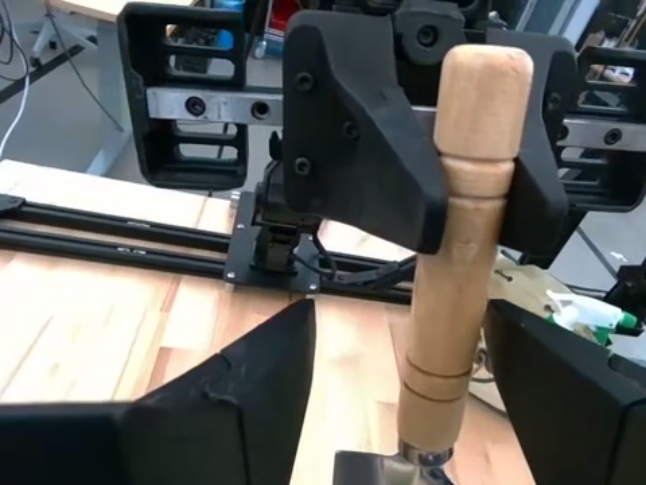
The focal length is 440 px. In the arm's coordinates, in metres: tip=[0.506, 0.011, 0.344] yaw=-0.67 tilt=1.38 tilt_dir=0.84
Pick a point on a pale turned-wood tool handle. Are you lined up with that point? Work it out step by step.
Pale turned-wood tool handle: at (485, 88)
Where the gripper would land if it went straight down: (404, 322)
Gap right in the picture ≈ -0.005 m (as if seen from straight overhead; perspective puts the point's pixel right of the landing spot)
Gap up in the picture ≈ -0.004 m
Picture right, in the arm's axes = (cos(yaw), sin(yaw)) = (cos(-0.67), sin(-0.67)) = (0.784, -0.621)
Picture up, in the arm's axes = (-sin(yaw), cos(yaw)) = (0.621, 0.784)
Move = gap right · picture right + gap up · picture up = -0.005 · (0.784, -0.621) + (-0.004) · (0.621, 0.784) = (-0.006, 0.000) m
Goal = tip + move = (0.506, 0.011) + (-0.006, 0.000) = (0.500, 0.011) m
Length of the move = √((-0.006)² + 0.000²) = 0.006 m
Lined up (within 0.02 m)? 0.006 < 0.02, so yes
